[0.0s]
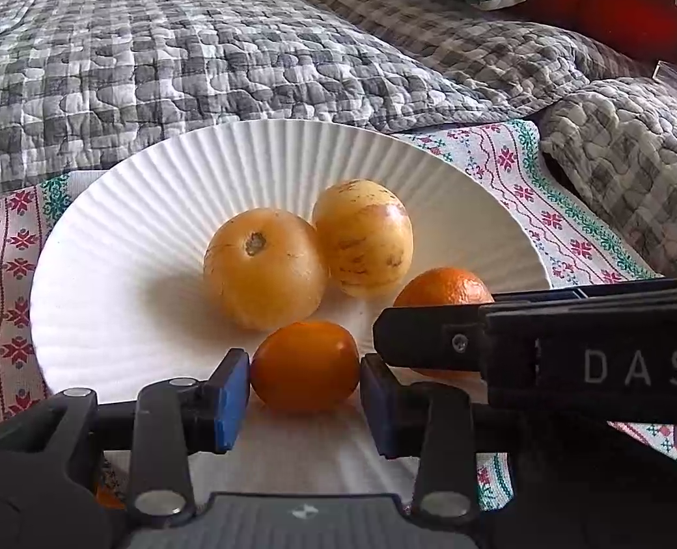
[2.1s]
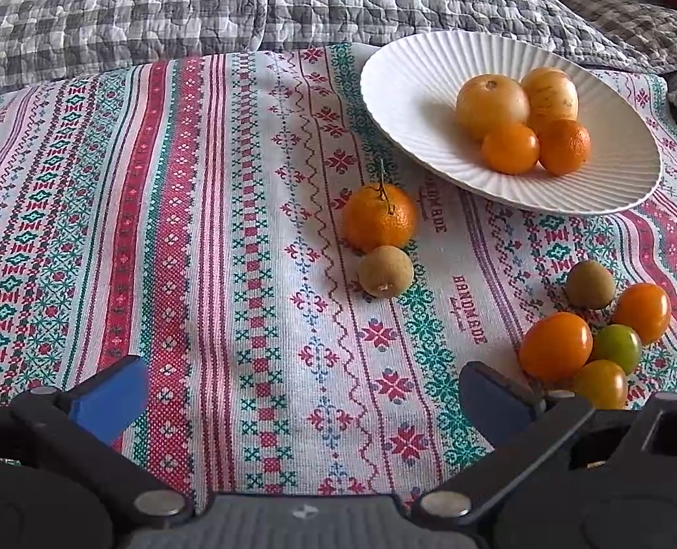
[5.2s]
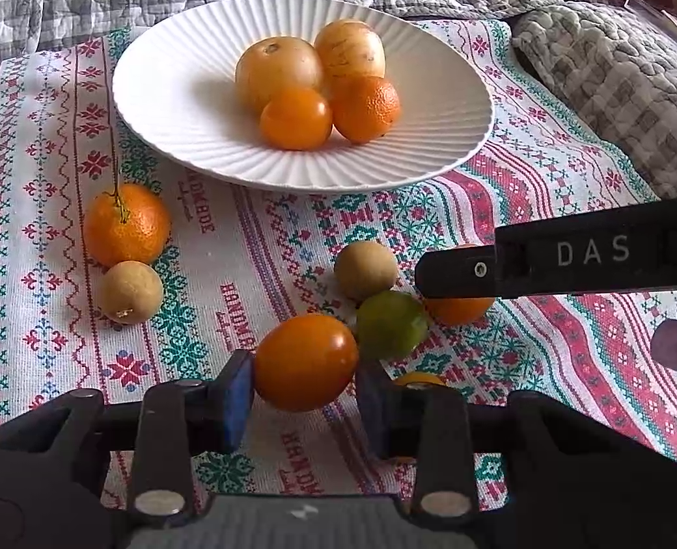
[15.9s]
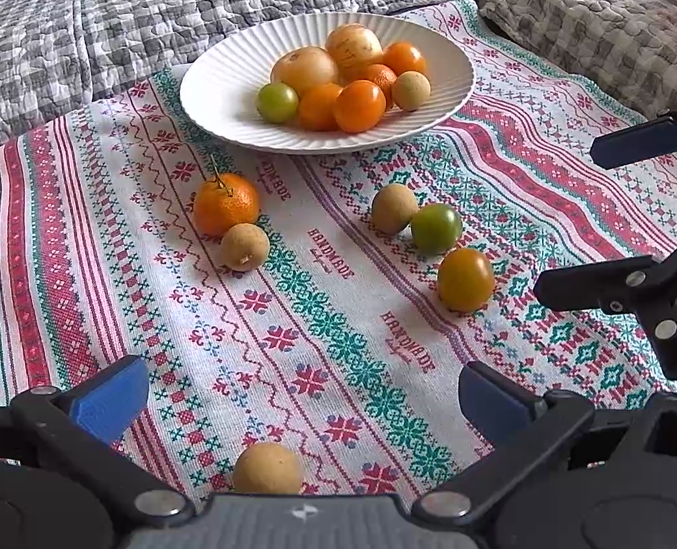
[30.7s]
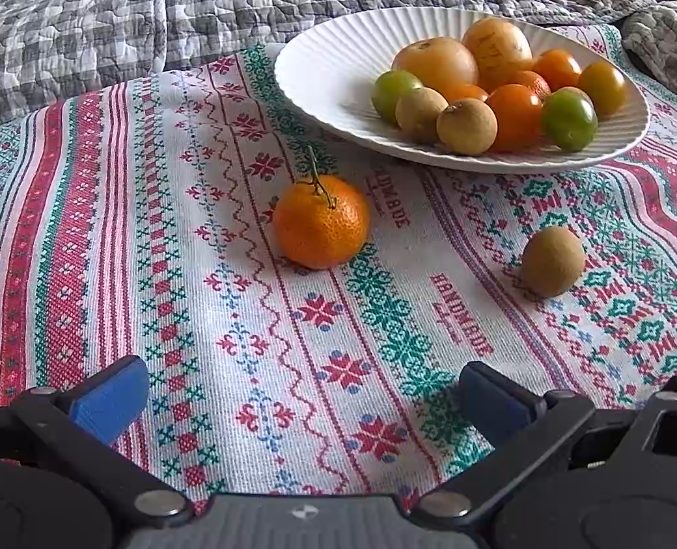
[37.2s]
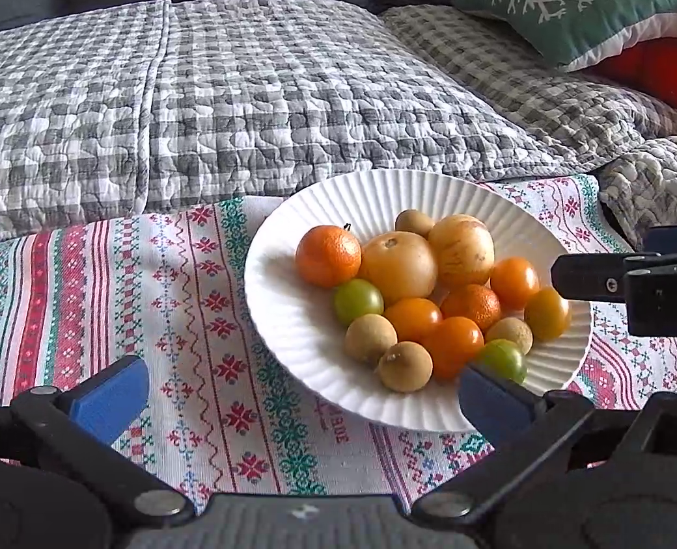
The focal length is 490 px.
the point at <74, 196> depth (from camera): 12.8 inches.
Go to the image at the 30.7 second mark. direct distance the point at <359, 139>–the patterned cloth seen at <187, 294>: 3.6 inches.
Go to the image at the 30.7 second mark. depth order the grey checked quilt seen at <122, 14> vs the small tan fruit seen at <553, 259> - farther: The grey checked quilt.
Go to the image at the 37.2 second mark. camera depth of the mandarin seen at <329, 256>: 10.9 inches.
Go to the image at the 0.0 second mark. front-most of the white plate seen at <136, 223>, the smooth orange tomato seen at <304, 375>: The smooth orange tomato.
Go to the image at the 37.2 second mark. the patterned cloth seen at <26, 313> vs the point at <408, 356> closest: The point at <408, 356>.
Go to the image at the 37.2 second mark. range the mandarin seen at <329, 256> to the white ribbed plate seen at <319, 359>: 2.4 inches.
